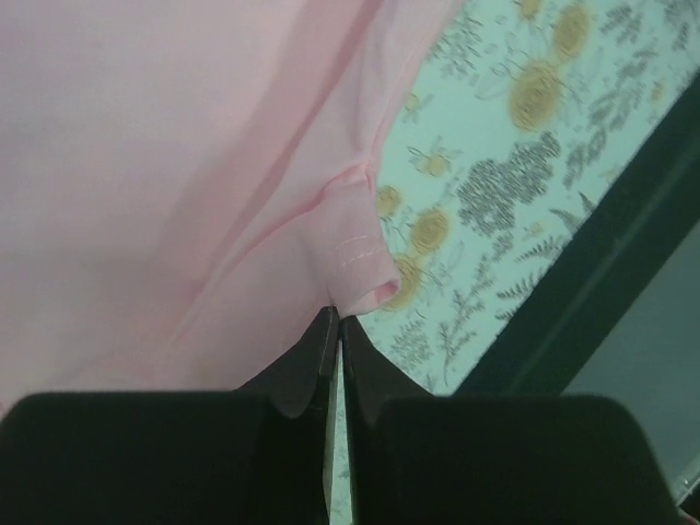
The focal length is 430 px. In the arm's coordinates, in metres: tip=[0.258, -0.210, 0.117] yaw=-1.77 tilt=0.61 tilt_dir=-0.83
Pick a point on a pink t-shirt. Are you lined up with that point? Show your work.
Pink t-shirt: pixel (164, 164)
Where the gripper would land, going straight down: (286, 253)
Gap right in the image ≈ -0.049 m
Gap up in the image ≈ 0.040 m
Image right, in the arm's axes = (cos(yaw), sin(yaw)) = (cos(-1.77), sin(-1.77)) = (-0.198, -0.980)
Image up, in the arm's axes = (-sin(yaw), cos(yaw)) = (0.980, -0.198)
Move = gap right · image right + gap up · image up = -0.049 · (-0.198, -0.980) + 0.040 · (0.980, -0.198) = (0.049, 0.040) m
Goal = tip + move = (0.258, -0.210) + (0.049, 0.040) = (0.307, -0.170) m
Distance to move = √(0.049² + 0.040²) = 0.063 m
Lined up (within 0.02 m)? 0.063 ≥ 0.02, so no
